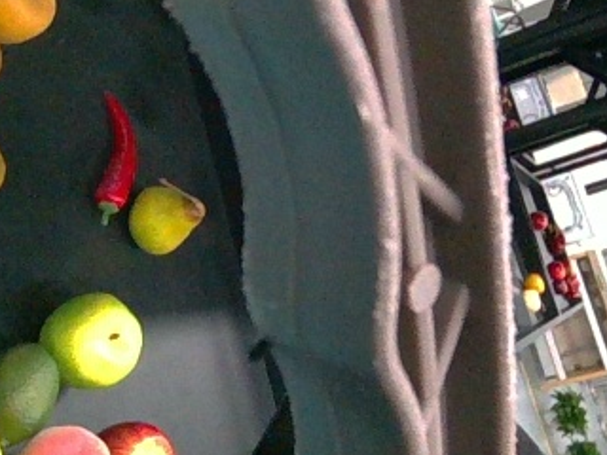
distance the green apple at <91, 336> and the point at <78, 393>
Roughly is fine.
Straight line: 8 cm.
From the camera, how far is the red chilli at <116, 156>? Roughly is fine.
Looks like 80 cm.
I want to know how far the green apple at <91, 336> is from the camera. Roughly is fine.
The camera is 62 cm from the green apple at <91, 336>.
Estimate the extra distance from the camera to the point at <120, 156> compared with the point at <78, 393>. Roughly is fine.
13 cm.
